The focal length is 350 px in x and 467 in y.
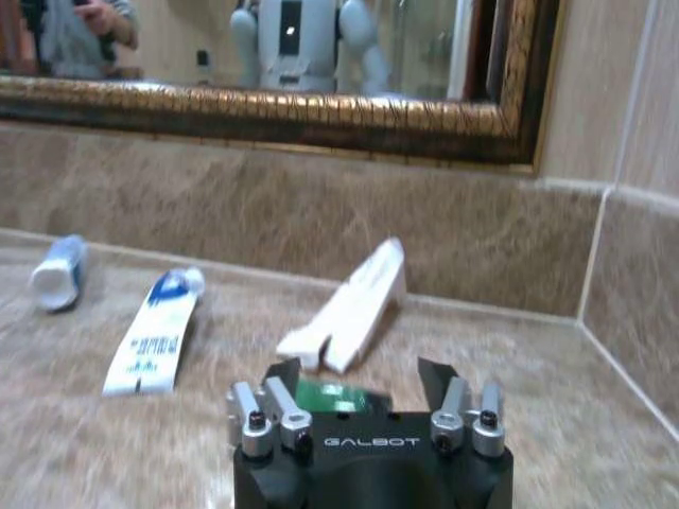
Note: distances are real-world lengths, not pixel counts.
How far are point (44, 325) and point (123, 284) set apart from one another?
0.092 metres

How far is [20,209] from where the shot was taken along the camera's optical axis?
53.2cm

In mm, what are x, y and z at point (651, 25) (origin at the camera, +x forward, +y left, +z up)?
(342, -308, 179)

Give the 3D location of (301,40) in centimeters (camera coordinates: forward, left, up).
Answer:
(115.7, 13.9, 56.6)

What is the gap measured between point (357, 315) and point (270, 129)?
220 millimetres

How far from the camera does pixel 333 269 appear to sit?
448mm

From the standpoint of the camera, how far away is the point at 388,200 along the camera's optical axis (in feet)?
1.371

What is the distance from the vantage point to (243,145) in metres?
0.443

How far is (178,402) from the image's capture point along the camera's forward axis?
25.2cm

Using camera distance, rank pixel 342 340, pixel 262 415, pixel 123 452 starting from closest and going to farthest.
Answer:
pixel 262 415 → pixel 123 452 → pixel 342 340

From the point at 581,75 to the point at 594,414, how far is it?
0.878 ft

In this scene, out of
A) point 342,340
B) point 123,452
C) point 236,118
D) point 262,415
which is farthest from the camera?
point 236,118

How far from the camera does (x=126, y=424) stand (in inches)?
9.06

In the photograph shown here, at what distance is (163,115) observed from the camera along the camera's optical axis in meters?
0.452

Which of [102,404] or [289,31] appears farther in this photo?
[289,31]

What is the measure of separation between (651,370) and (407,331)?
0.670 ft

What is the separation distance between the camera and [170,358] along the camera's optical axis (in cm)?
27.2

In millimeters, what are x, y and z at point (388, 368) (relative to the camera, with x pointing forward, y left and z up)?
(305, -41, -69)

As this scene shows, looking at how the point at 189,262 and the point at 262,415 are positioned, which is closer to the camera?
the point at 262,415

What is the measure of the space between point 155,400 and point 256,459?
17.9cm

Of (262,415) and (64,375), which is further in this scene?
(64,375)

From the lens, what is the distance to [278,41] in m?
1.170

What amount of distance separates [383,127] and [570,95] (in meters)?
0.205
